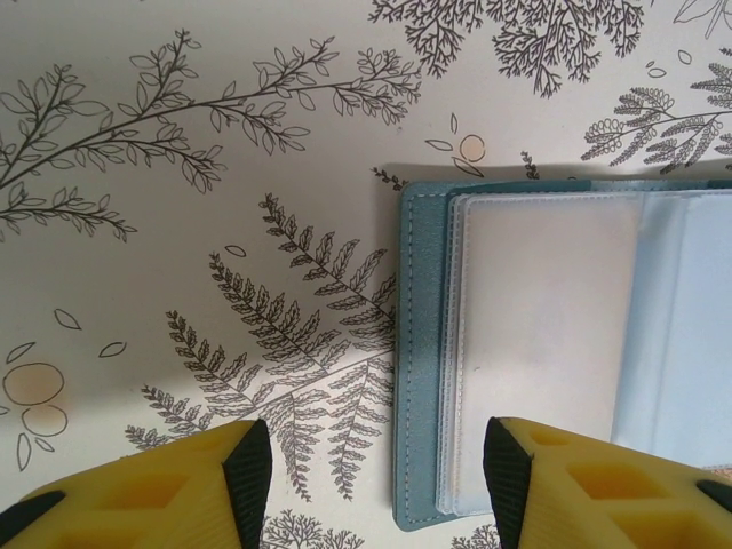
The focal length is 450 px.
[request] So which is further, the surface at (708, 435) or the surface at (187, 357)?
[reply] surface at (708, 435)
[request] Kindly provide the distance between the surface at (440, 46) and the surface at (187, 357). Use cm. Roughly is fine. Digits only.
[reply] 10
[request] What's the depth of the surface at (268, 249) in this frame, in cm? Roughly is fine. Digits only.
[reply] 11
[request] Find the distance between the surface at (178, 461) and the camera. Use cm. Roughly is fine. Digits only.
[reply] 7
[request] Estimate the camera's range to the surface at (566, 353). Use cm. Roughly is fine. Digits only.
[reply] 13
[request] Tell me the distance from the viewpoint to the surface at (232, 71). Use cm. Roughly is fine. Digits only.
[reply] 10
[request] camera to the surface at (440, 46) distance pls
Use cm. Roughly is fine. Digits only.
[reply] 11
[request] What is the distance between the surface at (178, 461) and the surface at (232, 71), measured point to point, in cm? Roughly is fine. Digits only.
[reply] 8
